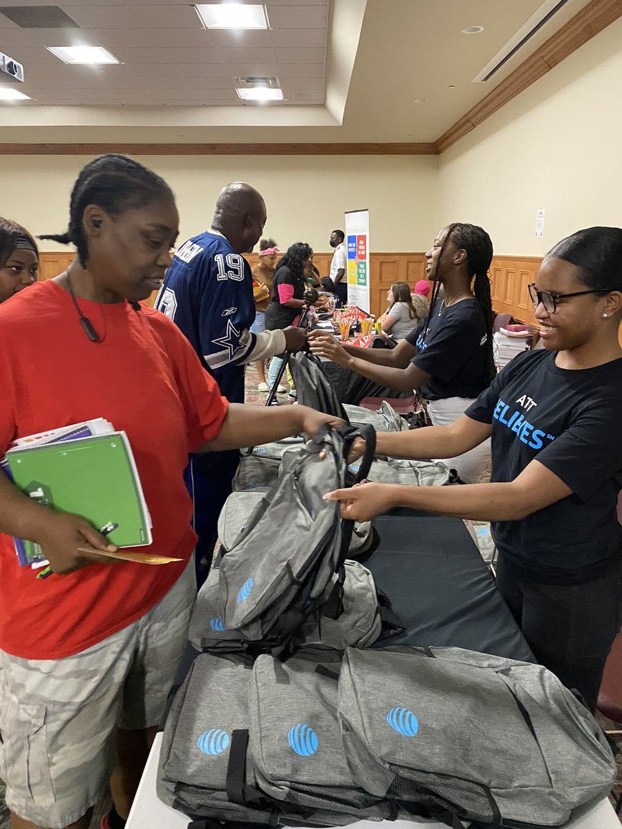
Less than 0.8m between the lens and the man in navy football jersey at pixel (221,334)? Return a boolean.
Answer: false
Would the woman in black t-shirt at pixel (441,340) be farther from the viewpoint than the black eyeglasses? Return a boolean.
Answer: true
Which one is closer to the lens, the green spiral notebook or the surface at (151,691), in this image?
Answer: green spiral notebook
i need the depth for the yellow paper
Answer in meters. Digits only.
Answer: 1.02
